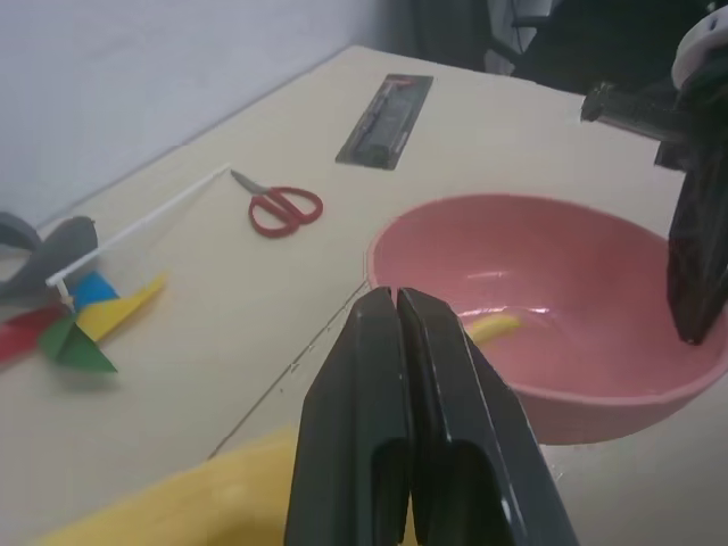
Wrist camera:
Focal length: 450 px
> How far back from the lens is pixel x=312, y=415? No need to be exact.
6 centimeters
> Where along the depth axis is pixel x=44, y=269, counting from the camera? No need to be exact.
40 centimeters
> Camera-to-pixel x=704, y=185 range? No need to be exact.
17 centimeters
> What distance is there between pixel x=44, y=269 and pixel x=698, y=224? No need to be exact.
48 centimeters
